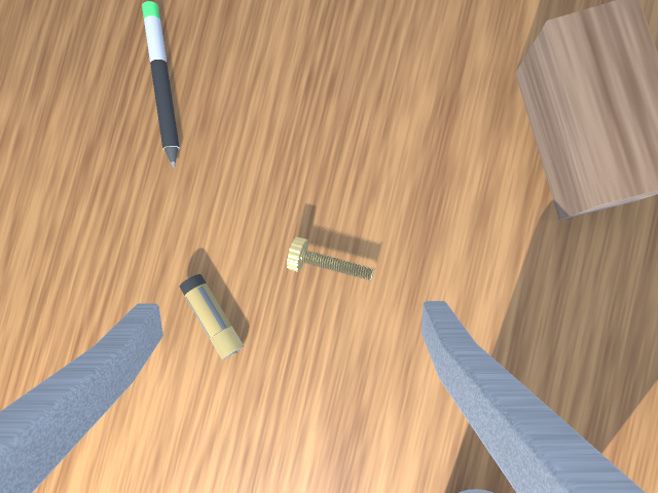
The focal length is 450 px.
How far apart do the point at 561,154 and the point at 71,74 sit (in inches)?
11.90

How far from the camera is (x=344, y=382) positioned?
0.845 feet

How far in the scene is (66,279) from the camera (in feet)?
0.938

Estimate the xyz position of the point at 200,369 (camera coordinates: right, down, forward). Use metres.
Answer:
(-0.076, 0.073, 0.270)

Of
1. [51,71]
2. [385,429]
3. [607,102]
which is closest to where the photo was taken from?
[607,102]

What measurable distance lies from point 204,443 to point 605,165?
25.6 centimetres

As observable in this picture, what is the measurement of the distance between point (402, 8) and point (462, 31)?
0.038 m

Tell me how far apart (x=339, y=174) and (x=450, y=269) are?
8.5 centimetres

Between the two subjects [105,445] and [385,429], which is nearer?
[385,429]

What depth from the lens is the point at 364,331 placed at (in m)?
0.258

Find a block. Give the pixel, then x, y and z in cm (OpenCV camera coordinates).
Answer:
[594,107], at (11.8, -6.2, 20.0)

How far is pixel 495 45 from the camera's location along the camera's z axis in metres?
0.261

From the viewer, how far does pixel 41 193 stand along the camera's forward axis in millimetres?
293

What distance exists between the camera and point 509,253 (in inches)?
9.88

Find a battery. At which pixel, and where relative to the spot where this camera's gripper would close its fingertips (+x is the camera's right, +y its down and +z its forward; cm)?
(211, 316), offset (-5.6, 1.9, 12.7)

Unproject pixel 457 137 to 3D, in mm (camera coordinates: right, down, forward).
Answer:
(74, -63, 260)

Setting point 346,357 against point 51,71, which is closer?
point 346,357

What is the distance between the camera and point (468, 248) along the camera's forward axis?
0.254 metres

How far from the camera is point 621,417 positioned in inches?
9.33

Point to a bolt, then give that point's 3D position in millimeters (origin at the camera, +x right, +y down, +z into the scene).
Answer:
(322, 261), at (-4, 8, 252)

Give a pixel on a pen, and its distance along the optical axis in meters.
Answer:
(160, 80), 0.277 meters
